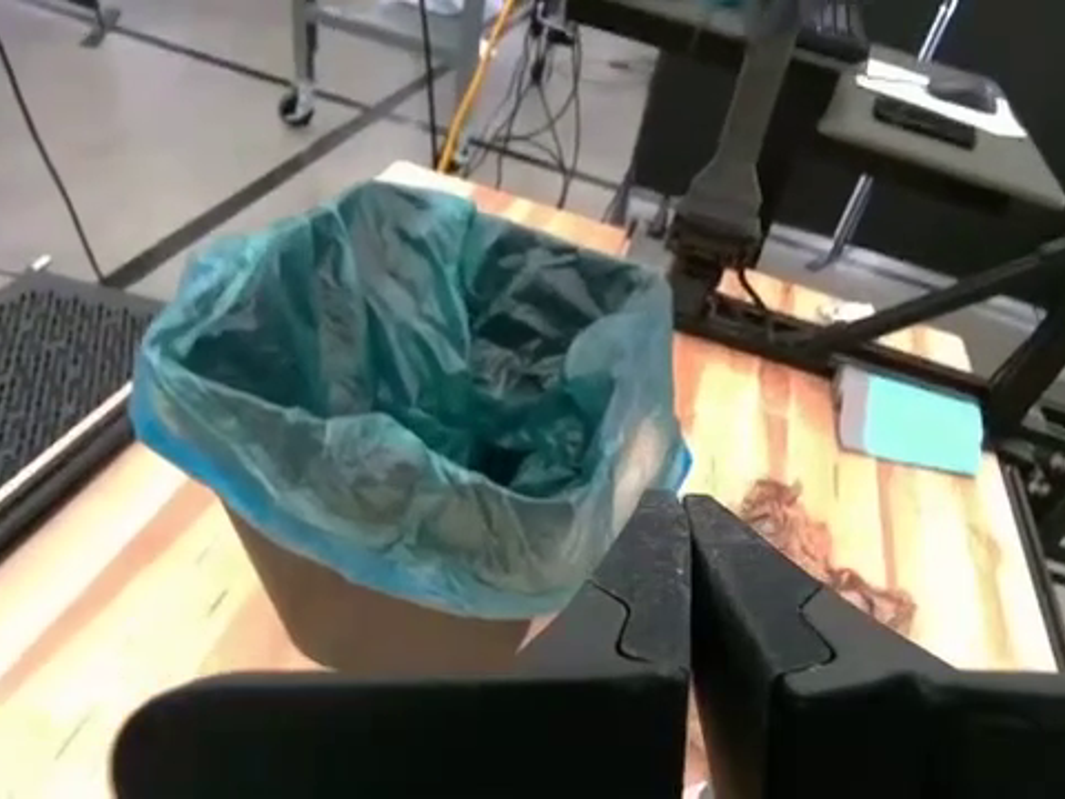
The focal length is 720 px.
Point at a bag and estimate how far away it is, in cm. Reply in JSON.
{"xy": [404, 365], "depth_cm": 40.5}
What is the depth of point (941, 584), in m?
0.604
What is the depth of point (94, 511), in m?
0.477
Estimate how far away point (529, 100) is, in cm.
297.5
